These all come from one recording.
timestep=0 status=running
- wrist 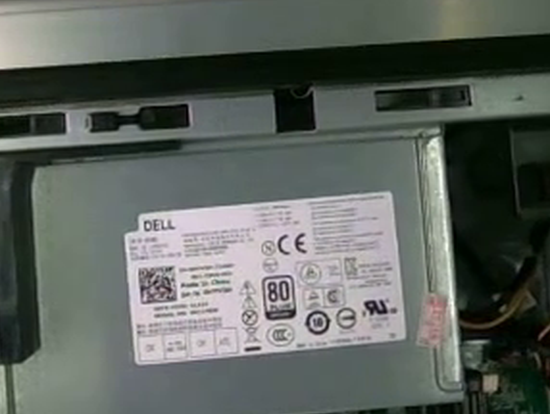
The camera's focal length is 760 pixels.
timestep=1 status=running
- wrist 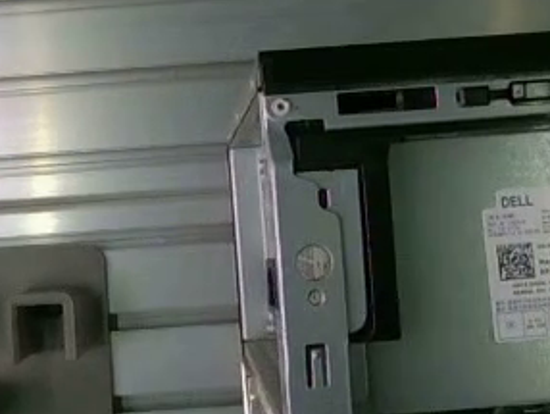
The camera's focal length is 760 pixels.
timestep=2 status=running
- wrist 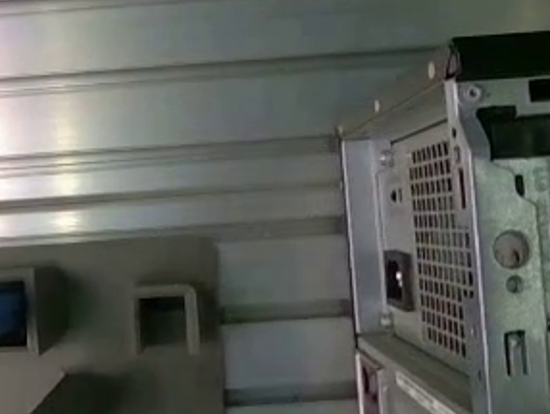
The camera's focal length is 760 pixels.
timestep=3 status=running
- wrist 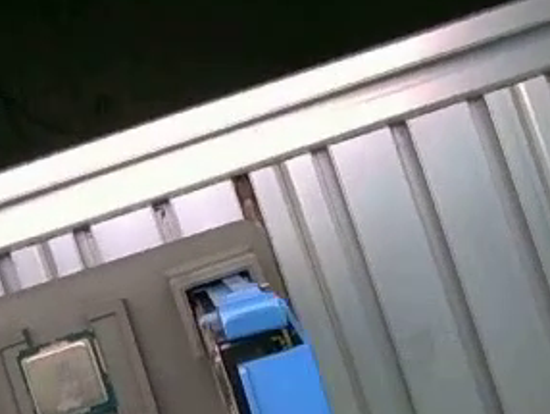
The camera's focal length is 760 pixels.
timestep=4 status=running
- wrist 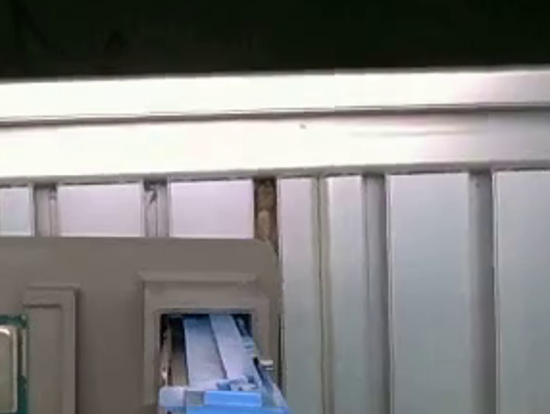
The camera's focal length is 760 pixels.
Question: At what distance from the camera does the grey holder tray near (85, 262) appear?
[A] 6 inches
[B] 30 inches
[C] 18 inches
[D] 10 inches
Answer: [D]

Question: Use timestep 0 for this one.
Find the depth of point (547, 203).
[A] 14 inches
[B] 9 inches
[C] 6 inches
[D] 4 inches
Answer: [B]

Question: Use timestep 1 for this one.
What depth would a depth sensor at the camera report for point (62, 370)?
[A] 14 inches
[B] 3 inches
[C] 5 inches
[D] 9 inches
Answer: [A]

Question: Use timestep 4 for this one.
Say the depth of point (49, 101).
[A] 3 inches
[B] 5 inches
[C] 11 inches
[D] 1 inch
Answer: [C]

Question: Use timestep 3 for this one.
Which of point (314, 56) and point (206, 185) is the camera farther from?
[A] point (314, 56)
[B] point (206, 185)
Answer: [A]

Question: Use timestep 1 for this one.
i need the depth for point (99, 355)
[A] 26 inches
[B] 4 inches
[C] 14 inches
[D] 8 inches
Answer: [C]

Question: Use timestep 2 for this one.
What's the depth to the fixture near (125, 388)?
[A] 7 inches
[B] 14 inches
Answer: [B]

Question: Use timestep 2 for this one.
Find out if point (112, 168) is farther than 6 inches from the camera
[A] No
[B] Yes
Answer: [B]

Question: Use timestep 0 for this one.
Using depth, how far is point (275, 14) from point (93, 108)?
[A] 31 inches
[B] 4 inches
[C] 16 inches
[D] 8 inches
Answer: [D]

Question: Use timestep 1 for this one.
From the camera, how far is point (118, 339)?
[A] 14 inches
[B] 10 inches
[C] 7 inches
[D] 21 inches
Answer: [A]

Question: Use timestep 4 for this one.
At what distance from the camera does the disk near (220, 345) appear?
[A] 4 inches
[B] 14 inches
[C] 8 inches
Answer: [C]

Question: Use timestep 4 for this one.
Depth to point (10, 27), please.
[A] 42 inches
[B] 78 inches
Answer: [A]

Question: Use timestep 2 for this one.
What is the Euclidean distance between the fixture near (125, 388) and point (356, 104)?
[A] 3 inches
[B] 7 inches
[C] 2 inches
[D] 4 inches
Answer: [B]

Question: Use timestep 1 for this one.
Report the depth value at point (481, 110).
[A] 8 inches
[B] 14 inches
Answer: [A]

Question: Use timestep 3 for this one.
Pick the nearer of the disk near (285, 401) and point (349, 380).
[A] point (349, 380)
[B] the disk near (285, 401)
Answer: [B]

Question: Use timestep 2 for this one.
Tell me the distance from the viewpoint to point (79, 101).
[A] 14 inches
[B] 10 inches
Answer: [A]

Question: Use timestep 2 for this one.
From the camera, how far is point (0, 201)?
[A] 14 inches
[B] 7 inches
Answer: [A]

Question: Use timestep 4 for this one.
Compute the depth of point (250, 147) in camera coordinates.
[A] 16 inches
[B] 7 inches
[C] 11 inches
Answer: [C]

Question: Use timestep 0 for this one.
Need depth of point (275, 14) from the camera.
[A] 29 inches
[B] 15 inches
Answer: [B]

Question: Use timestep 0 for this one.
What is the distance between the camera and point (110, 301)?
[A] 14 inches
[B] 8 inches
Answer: [B]

